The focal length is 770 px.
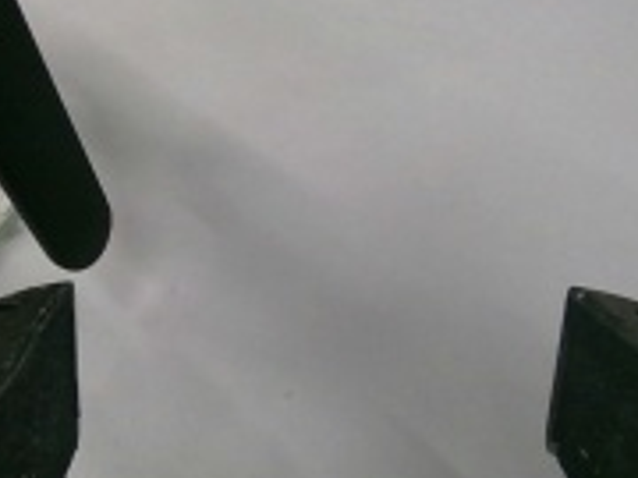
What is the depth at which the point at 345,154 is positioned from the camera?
7.01 inches

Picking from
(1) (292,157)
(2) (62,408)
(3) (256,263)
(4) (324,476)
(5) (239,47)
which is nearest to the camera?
(2) (62,408)

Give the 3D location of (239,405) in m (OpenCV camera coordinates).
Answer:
(-0.014, 0.029, 0.134)

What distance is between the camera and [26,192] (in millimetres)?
110

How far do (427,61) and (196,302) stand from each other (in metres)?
0.092

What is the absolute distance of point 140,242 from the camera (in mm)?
162

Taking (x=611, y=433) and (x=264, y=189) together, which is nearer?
(x=611, y=433)

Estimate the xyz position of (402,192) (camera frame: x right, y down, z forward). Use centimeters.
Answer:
(1.7, -1.0, 16.8)

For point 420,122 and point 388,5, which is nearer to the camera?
point 420,122

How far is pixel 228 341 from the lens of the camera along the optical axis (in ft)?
0.472

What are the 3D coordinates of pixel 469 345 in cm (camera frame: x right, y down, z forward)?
(2.7, 1.9, 14.1)

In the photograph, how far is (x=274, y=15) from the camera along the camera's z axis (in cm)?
21.9

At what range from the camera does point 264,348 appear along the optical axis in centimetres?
14.2

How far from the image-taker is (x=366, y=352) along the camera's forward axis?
141 millimetres

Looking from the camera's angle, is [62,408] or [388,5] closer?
[62,408]

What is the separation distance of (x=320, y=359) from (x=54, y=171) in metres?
0.058

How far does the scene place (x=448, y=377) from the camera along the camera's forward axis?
0.137 meters

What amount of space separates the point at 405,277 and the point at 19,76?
80mm

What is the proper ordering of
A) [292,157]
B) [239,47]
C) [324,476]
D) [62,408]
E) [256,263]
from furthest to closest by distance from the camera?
[239,47], [292,157], [256,263], [324,476], [62,408]

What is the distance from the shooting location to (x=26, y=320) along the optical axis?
8.0 cm

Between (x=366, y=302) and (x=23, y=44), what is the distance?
7.6 cm

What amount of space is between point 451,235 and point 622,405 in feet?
0.255
